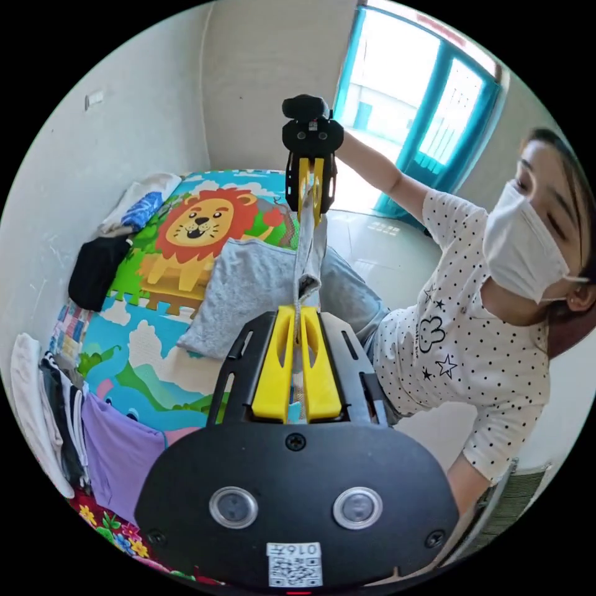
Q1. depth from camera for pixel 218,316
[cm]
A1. 39.3 centimeters.

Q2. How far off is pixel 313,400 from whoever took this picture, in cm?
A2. 6.4 centimeters.

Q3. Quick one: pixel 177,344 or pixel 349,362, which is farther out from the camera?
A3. Pixel 177,344.

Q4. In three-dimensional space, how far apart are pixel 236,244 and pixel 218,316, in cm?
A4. 22.3 centimeters.

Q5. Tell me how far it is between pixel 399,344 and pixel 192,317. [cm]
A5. 58.2 centimeters.

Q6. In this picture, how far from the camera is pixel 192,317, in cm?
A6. 38.9 centimeters.

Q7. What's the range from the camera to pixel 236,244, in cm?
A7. 48.1 centimeters.

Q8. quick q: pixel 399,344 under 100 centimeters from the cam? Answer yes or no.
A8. Yes.

